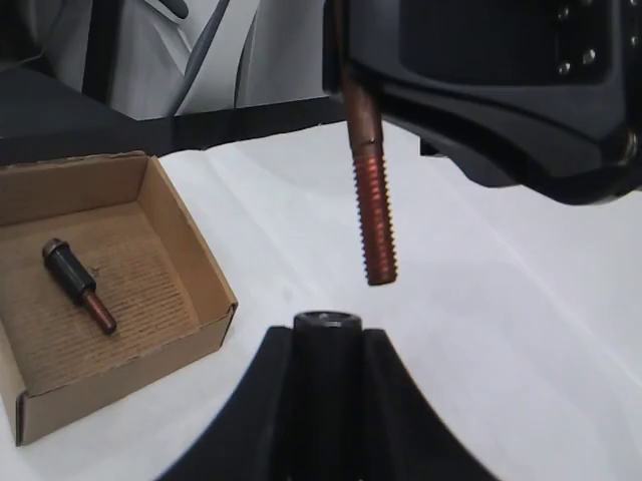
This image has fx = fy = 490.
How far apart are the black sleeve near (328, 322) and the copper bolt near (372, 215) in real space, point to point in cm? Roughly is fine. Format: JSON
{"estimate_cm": 3}
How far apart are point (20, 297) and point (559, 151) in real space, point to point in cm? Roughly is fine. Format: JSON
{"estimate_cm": 34}
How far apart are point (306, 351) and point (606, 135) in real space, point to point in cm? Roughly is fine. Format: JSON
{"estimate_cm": 9}
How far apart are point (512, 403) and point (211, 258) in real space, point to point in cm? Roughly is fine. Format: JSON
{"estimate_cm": 29}
